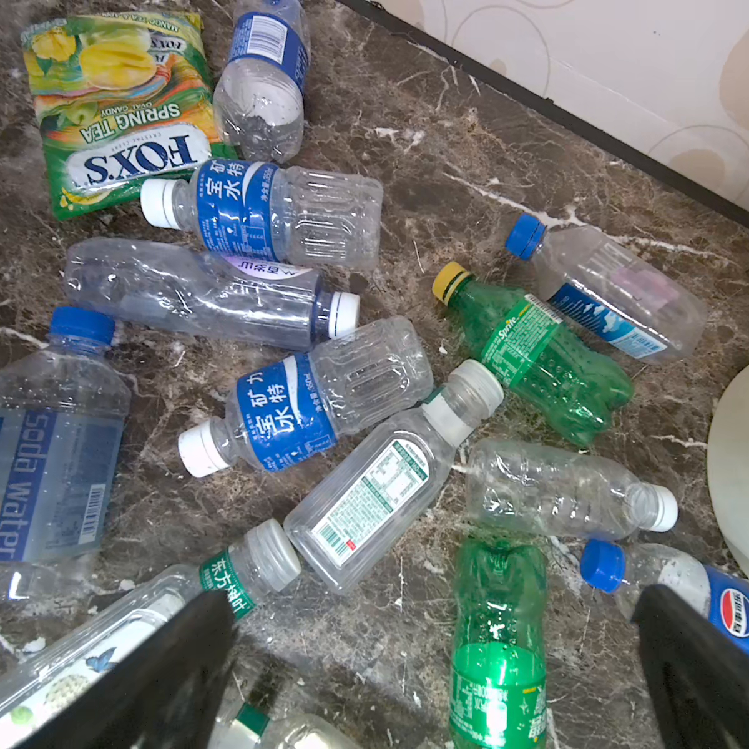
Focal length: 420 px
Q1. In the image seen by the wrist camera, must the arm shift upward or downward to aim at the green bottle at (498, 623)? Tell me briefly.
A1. In the gripper's camera frame, the direction toward the green bottle at (498, 623) is down.

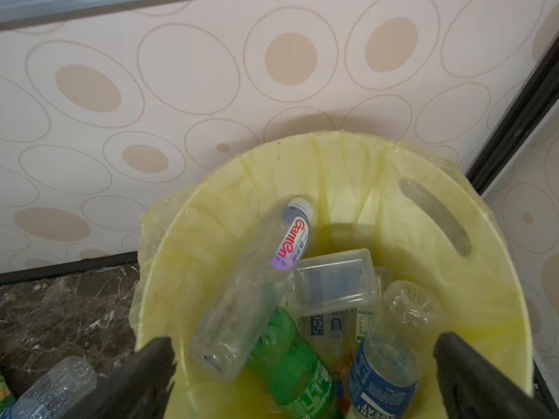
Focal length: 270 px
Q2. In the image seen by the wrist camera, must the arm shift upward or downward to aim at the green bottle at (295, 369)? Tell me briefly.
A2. In the gripper's camera frame, the direction toward the green bottle at (295, 369) is down.

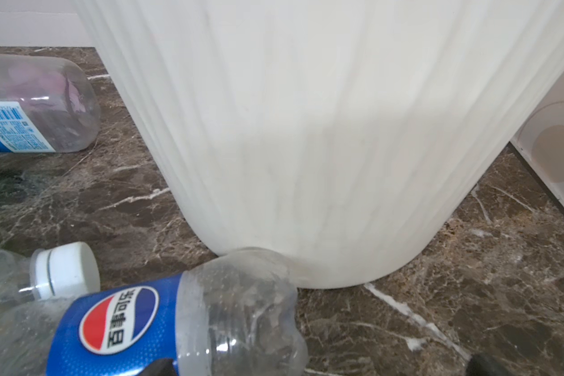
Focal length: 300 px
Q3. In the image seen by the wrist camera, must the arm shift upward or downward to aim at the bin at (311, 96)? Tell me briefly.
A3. In the gripper's camera frame, the direction toward the bin at (311, 96) is up.

